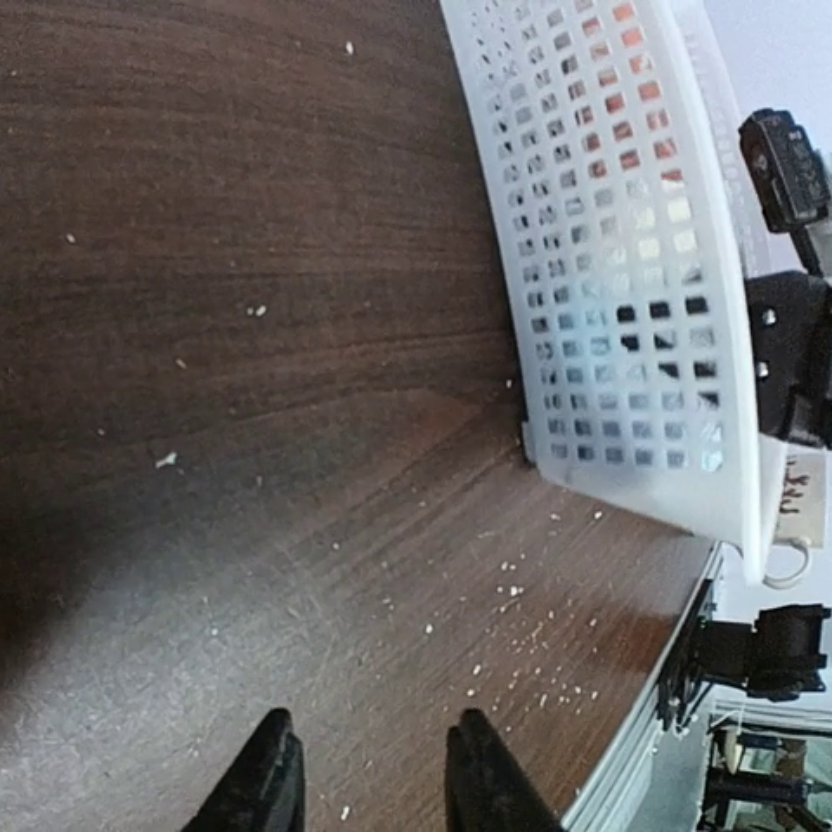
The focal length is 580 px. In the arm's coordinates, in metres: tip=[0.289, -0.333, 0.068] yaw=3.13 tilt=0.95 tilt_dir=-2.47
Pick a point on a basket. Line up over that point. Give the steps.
Basket: at (600, 99)
Where the gripper would land: (198, 663)
Error right in the picture ≈ 0.097 m
Error up in the picture ≈ 0.179 m
Picture right, in the arm's axes = (cos(yaw), sin(yaw)) = (cos(3.13), sin(3.13)) = (-1.000, 0.012)
Picture up, in the arm's axes = (-sin(yaw), cos(yaw)) = (-0.012, -1.000)
Move = error right * picture right + error up * picture up = 0.097 * (-1.000, 0.012) + 0.179 * (-0.012, -1.000) = (-0.099, -0.178) m
Target = tip + move = (0.289, -0.333) + (-0.099, -0.178) = (0.190, -0.511) m
Distance to move = sqrt((-0.099)^2 + (-0.178)^2) = 0.204 m
Lined up to begin with (within 0.02 m)? 0.204 >= 0.02, so no
